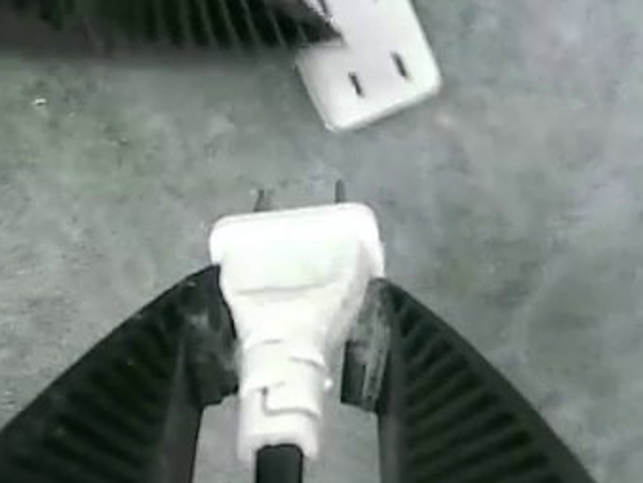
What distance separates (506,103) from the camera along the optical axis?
250 mm

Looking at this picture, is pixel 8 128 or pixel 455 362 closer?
pixel 455 362

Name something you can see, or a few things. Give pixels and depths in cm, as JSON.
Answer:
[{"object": "white two-prong plug", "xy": [293, 253], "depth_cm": 13.2}, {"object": "outlet socket", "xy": [349, 40], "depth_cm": 21.3}]

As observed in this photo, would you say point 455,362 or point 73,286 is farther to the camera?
point 73,286

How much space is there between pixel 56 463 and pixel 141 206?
0.145m

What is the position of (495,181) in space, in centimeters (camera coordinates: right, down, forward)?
(5.1, -1.8, 25.4)

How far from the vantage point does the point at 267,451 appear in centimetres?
11.6

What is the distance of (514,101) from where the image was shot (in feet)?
0.821

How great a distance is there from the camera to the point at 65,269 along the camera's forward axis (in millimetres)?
233

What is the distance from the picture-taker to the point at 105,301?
23.7cm

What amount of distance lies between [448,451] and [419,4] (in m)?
0.166

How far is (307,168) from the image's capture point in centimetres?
24.0

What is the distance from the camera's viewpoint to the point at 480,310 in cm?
26.1

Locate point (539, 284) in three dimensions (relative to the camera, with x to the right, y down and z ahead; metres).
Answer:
(0.066, 0.013, 0.264)

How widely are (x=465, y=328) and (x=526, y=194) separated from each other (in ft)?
0.143

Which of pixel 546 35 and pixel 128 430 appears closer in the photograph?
pixel 128 430

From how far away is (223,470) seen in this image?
253 millimetres
